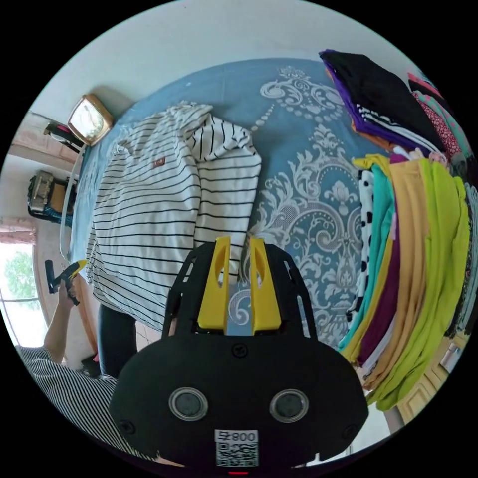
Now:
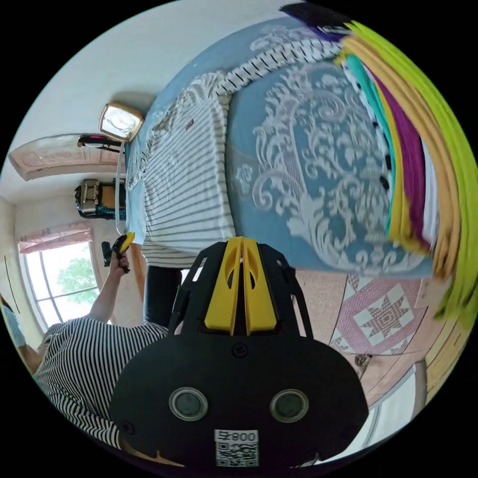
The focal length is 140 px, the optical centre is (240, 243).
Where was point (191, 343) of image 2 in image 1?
on the gripper
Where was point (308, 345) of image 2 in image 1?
on the gripper
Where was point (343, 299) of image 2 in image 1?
hidden
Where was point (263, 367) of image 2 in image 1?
on the gripper
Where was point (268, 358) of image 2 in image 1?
on the gripper
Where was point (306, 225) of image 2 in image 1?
hidden
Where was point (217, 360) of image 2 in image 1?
on the gripper
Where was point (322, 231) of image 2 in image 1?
hidden
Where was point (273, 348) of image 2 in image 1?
on the gripper
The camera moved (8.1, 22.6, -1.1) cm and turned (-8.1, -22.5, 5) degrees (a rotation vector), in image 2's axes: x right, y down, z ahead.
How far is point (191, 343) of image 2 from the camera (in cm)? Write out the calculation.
Same point in image 1: it moves with the camera, so can't triangulate
Estimated depth ≈ 4.6 cm
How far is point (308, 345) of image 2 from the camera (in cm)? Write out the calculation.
Same point in image 1: it moves with the camera, so can't triangulate
Estimated depth ≈ 4.6 cm
